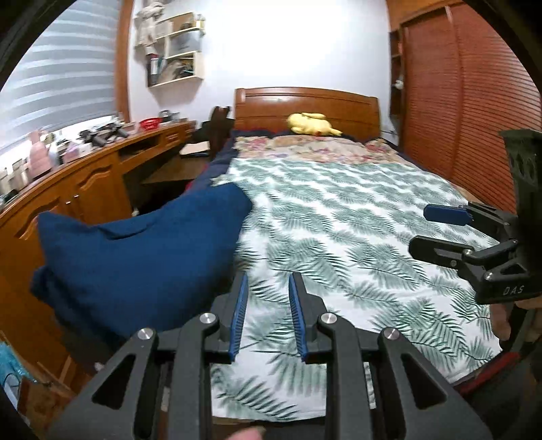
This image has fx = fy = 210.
The spot at (120, 324) sits 131 millimetres from the camera.
The spot at (226, 356) lies at roughly 66 millimetres from the camera.
In the comparison between the spot at (179, 173) and the spot at (310, 122), the closer to the camera is the spot at (179, 173).
Between the spot at (222, 109) and the spot at (294, 290), the one closer to the camera is the spot at (294, 290).
From the viewpoint of this photo, the spot at (347, 293) is 362 millimetres away.
The Euclidean distance from the spot at (120, 324) to the spot at (226, 356) measures 134 millimetres.
